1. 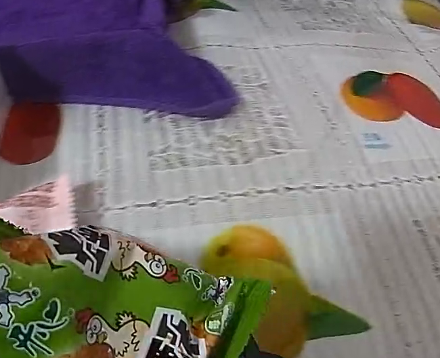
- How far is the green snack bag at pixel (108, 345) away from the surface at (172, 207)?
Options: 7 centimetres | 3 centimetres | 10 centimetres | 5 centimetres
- 10 centimetres
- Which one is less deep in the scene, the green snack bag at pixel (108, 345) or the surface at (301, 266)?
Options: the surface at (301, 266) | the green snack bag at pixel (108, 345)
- the green snack bag at pixel (108, 345)
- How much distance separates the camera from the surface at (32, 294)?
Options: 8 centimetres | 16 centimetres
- 8 centimetres
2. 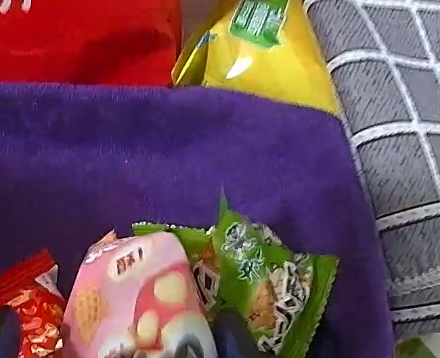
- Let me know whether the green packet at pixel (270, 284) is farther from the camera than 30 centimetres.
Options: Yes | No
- No
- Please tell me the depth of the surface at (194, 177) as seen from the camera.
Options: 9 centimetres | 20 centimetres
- 20 centimetres
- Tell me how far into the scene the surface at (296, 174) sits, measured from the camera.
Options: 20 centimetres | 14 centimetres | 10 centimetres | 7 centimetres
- 20 centimetres
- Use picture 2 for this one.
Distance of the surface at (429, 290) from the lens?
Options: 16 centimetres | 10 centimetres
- 16 centimetres
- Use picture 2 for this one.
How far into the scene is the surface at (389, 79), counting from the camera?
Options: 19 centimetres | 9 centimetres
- 19 centimetres
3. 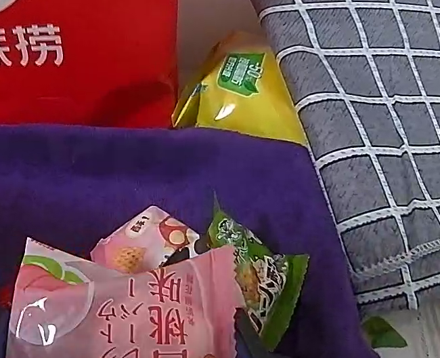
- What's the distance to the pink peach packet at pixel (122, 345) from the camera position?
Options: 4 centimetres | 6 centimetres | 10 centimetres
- 10 centimetres
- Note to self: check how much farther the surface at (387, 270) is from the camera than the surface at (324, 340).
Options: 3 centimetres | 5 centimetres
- 3 centimetres
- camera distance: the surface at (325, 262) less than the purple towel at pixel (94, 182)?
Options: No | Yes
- Yes
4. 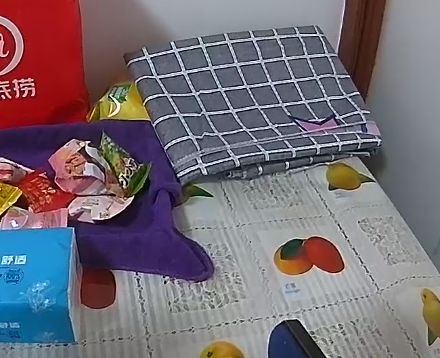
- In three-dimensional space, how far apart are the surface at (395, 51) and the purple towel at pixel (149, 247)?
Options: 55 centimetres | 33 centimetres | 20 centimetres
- 55 centimetres
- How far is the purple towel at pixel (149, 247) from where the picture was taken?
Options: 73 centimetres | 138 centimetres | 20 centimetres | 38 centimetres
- 38 centimetres
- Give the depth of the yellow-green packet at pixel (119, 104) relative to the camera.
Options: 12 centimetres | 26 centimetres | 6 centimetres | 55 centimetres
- 55 centimetres
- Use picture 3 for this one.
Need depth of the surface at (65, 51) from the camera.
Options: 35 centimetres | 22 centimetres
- 22 centimetres
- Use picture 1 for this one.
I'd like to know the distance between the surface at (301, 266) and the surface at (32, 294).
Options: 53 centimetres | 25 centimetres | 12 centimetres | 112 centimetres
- 12 centimetres
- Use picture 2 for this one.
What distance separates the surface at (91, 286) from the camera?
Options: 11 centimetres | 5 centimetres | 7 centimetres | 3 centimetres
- 11 centimetres
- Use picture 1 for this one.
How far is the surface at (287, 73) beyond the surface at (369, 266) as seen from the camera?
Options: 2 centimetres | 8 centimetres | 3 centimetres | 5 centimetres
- 8 centimetres
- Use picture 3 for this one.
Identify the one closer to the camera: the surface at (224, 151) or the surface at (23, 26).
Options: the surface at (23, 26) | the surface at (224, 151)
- the surface at (23, 26)
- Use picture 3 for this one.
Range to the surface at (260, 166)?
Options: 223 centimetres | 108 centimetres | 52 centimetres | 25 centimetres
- 25 centimetres
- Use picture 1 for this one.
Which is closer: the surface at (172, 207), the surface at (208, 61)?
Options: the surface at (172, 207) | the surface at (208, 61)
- the surface at (172, 207)
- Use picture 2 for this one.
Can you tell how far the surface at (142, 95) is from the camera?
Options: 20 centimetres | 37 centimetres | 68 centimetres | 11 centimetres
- 20 centimetres
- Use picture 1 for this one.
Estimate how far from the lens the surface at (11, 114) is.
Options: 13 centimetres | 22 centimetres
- 22 centimetres
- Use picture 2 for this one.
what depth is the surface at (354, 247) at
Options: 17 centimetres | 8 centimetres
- 17 centimetres
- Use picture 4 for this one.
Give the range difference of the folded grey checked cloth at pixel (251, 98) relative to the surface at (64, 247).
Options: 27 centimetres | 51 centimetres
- 27 centimetres
